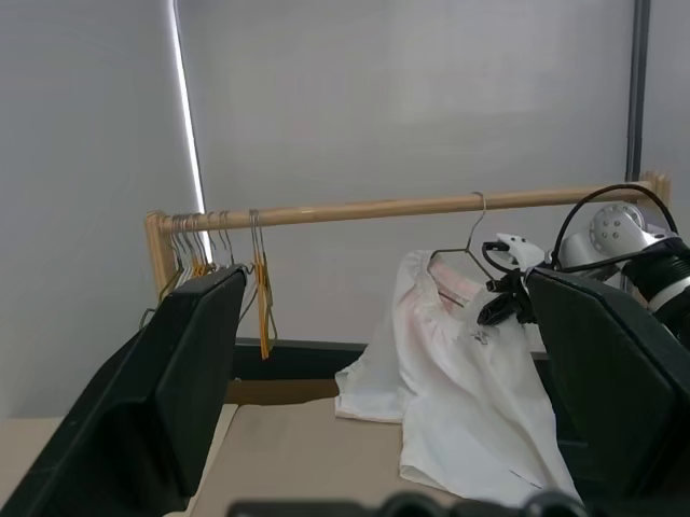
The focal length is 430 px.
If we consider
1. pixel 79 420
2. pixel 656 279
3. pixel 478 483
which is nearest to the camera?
pixel 79 420

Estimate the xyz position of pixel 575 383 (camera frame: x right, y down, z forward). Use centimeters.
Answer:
(4.8, 2.6, 8.8)

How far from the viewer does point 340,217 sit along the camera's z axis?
2.157 feet

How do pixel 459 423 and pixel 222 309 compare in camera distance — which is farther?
pixel 459 423

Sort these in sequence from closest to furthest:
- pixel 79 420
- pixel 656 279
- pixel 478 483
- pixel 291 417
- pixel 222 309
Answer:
pixel 79 420 → pixel 222 309 → pixel 656 279 → pixel 478 483 → pixel 291 417

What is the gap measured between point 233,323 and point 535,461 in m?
0.528

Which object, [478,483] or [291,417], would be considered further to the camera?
[291,417]

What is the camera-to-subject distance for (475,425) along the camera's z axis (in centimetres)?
57.5

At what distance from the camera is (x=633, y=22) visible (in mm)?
1102

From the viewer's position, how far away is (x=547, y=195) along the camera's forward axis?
1.917 feet

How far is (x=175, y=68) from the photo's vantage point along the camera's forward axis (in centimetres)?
131.0

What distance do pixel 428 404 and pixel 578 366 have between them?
0.581m

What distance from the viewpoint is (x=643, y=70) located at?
111.7 centimetres

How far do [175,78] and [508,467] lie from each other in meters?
1.353

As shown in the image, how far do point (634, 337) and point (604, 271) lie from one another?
423 millimetres

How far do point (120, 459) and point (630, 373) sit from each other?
81 millimetres

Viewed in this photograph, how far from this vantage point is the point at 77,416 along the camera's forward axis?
0.199 ft

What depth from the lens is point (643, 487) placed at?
66mm

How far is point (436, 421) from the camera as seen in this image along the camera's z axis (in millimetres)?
609

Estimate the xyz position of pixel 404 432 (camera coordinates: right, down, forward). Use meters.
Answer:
(0.088, 0.245, 0.606)

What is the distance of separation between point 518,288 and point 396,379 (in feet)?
0.885

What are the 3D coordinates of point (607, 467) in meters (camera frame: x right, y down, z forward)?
(0.048, 0.037, 0.076)

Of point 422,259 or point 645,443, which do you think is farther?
point 422,259
